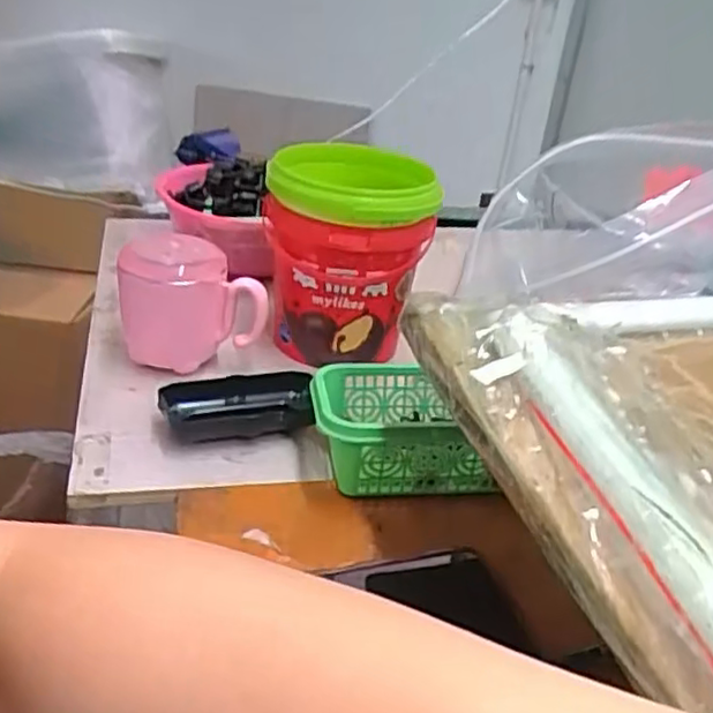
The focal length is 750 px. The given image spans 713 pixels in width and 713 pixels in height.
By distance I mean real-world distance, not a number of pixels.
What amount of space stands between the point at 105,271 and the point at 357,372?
352 mm

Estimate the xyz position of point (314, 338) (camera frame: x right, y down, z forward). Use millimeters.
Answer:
(-34, -14, 599)

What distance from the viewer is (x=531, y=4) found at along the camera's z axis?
146.5 cm

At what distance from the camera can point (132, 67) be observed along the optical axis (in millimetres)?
1632

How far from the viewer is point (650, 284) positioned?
1.598 ft

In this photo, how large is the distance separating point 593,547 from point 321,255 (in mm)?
351

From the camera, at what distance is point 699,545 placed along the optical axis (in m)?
0.23

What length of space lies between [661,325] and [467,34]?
3.859 feet

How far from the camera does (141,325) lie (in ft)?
1.84

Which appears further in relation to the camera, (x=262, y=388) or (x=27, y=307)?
(x=27, y=307)

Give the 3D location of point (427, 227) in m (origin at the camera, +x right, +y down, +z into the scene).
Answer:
(0.054, -0.097, 0.564)

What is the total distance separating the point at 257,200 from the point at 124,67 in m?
1.11

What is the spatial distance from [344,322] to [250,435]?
0.425 ft

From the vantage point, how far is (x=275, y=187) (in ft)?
1.83

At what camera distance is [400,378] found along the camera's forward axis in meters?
0.52

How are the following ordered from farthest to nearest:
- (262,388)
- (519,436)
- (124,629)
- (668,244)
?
(262,388), (668,244), (519,436), (124,629)

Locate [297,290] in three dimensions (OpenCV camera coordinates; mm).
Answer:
(-47, -52, 586)

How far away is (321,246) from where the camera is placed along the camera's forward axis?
548 millimetres

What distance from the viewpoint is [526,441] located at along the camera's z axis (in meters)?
0.30

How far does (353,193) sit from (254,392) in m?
0.16

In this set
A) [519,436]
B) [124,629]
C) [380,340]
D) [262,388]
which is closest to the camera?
[124,629]

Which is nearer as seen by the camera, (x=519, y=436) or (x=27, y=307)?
(x=519, y=436)

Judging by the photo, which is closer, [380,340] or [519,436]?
[519,436]
